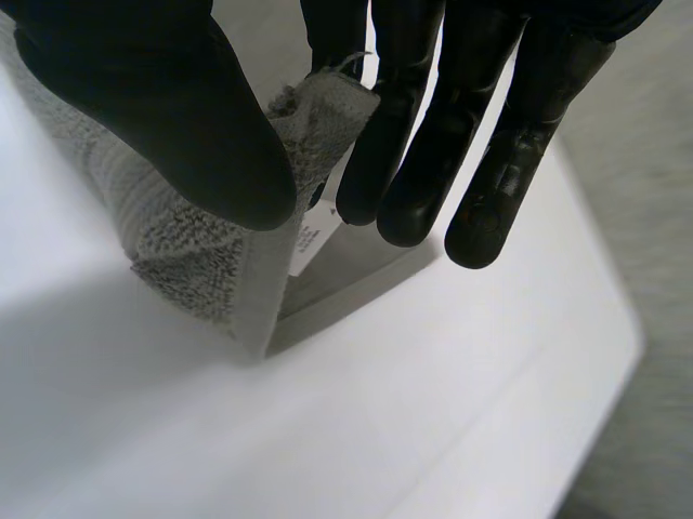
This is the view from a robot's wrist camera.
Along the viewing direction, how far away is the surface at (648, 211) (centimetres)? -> 60.8 centimetres
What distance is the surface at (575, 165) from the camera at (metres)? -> 0.657 metres
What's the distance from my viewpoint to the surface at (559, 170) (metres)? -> 0.661 metres
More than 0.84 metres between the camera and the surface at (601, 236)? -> No
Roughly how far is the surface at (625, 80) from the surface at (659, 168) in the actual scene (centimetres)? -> 13.0 centimetres
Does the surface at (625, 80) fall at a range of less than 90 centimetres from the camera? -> Yes
